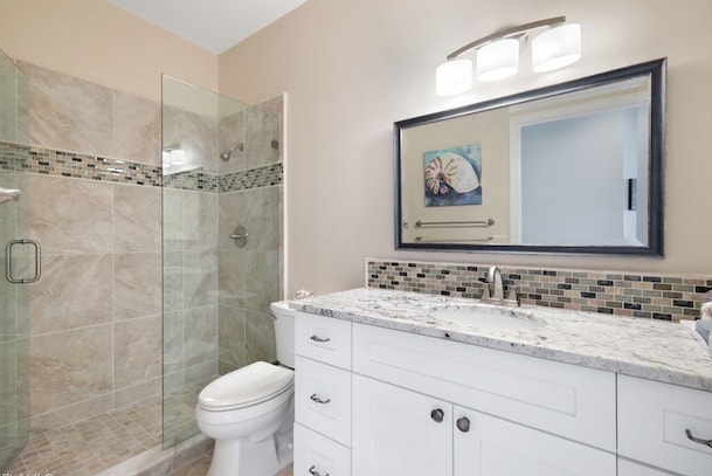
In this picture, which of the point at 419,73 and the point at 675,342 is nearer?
the point at 675,342

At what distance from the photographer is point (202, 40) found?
2.44 meters

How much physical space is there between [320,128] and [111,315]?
5.84 feet

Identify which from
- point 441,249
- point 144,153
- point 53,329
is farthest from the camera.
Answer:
point 144,153

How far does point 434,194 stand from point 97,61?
2223 millimetres

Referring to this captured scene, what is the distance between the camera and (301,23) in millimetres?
2084

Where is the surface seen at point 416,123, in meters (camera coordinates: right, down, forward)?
(0.29, -0.55, 1.58)

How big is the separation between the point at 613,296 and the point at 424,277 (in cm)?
69

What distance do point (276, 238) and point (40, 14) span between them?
5.89ft

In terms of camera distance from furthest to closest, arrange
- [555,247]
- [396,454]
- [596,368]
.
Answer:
1. [555,247]
2. [396,454]
3. [596,368]

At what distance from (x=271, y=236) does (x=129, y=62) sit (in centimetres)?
149

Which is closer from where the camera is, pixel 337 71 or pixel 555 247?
pixel 555 247

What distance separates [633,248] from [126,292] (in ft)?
8.70

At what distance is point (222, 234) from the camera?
81.5 inches

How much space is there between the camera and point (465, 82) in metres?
1.41

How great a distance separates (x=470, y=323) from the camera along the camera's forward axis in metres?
1.25

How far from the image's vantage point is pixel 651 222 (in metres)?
1.07

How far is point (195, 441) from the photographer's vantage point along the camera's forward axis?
1700 mm

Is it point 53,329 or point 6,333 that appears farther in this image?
point 53,329

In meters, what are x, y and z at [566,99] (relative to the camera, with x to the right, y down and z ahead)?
(0.78, -0.51, 1.23)

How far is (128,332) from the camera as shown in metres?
2.11

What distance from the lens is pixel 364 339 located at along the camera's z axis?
1.08 metres

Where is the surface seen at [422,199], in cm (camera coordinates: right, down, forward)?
(32, -18, 158)
